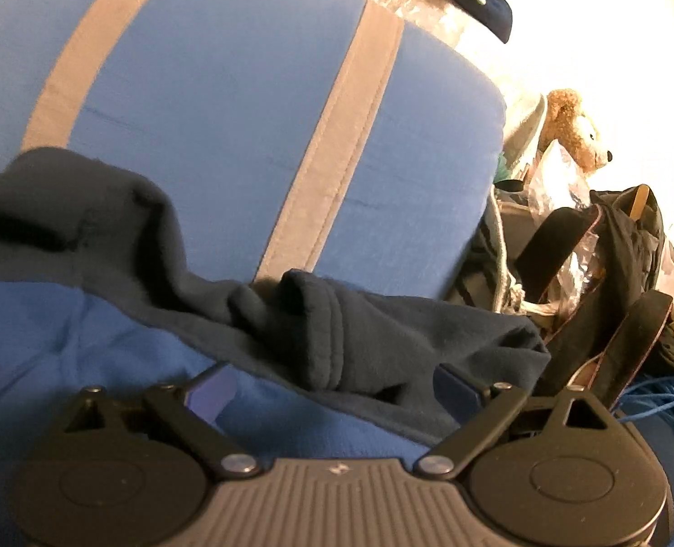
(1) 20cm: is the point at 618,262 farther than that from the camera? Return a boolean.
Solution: true
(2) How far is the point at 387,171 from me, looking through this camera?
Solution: Maybe 26.1cm.
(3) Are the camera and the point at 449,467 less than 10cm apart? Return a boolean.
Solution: true
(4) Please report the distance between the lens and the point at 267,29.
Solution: 20.3cm or so.
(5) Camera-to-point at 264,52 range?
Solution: Looks like 20.7cm.
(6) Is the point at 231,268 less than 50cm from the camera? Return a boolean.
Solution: true
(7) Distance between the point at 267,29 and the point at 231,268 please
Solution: 18.8cm
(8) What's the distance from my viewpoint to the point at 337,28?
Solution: It's about 22.2cm away.
